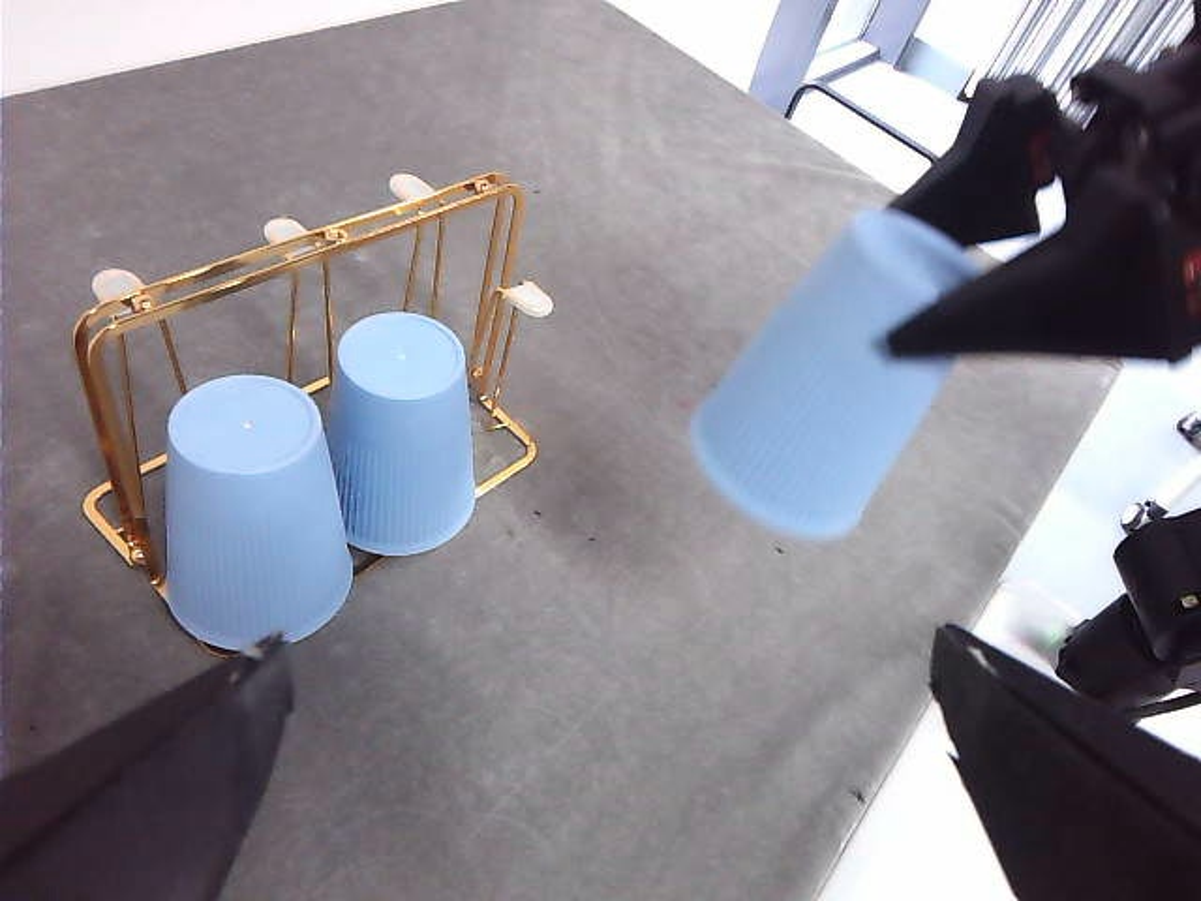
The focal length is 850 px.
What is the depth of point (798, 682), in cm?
51.3
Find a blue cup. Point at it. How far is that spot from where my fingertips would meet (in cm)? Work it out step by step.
Where the fingertips would meet: at (621, 655), depth ~ 12.3 cm
Blue cup: at (398, 404), depth ~ 37.7 cm
Forward = object depth - fingertip depth = 37.7 - 12.3 = 25.4 cm
Right of the fingertips ~ -9.6 cm
Down from the fingertips ~ -5.0 cm
Distance = sqrt(forward**2 + right**2 + down**2) = sqrt(25.4**2 + (-9.6)**2 + (-5.0)**2) = 27.6 cm
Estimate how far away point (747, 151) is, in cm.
91.7
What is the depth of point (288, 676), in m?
0.125
